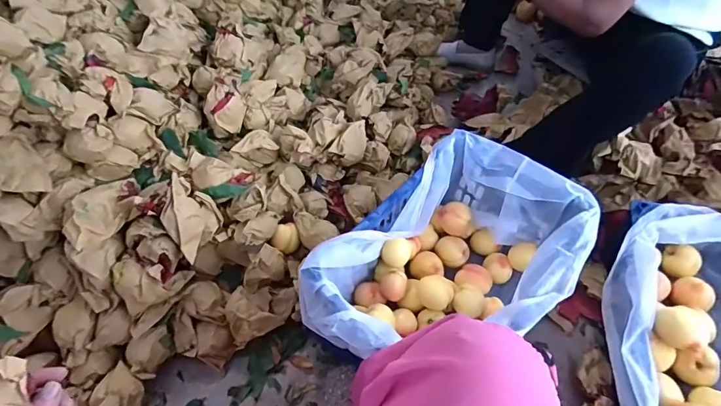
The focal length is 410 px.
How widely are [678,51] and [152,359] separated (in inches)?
43.06

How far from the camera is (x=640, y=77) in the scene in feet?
2.55

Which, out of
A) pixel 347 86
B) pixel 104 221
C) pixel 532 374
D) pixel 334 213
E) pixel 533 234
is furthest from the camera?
pixel 347 86

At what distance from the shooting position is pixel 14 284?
0.78m

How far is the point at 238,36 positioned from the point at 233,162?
312 mm

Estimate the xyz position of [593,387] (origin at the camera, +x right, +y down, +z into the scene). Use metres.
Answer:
(0.430, 0.340, 0.756)

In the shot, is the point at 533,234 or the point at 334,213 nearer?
the point at 533,234

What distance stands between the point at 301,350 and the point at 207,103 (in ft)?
1.86

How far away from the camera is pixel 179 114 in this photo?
88.8cm

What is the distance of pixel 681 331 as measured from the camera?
696 millimetres

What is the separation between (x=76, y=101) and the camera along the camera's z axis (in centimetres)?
73.3

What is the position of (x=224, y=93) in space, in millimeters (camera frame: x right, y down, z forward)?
(-305, -243, 915)

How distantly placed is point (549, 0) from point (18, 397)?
1.09 m

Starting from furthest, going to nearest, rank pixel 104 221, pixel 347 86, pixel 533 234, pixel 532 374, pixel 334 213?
1. pixel 347 86
2. pixel 334 213
3. pixel 533 234
4. pixel 104 221
5. pixel 532 374

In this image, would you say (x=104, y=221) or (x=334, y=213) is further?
(x=334, y=213)

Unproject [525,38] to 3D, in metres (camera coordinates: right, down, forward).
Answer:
(0.610, -0.608, 1.514)

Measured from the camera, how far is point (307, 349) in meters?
0.82

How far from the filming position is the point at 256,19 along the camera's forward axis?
3.932 ft

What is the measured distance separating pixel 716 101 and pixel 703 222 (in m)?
0.61

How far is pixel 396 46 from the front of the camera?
4.044 feet

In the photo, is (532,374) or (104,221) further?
(104,221)

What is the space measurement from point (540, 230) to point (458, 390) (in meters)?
0.57

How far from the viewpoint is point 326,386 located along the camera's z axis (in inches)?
29.93
